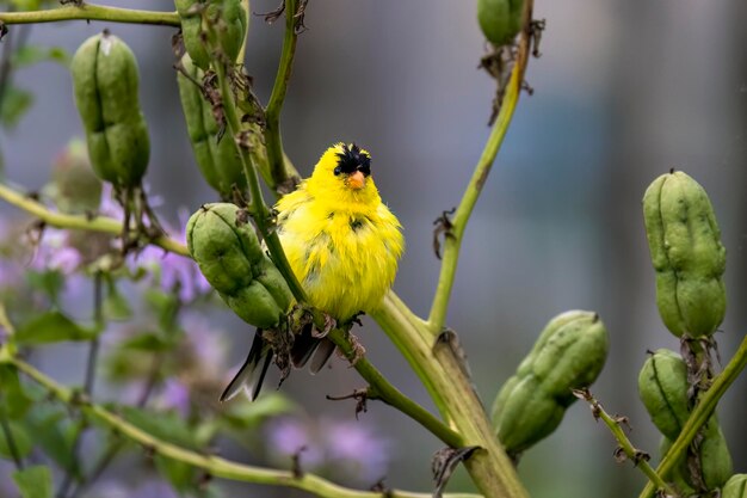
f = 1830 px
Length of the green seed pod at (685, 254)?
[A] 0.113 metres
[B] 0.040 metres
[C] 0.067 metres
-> C
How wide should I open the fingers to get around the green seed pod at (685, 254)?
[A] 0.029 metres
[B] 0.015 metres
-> A
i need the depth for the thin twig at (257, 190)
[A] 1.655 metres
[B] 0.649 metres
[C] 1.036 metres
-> B
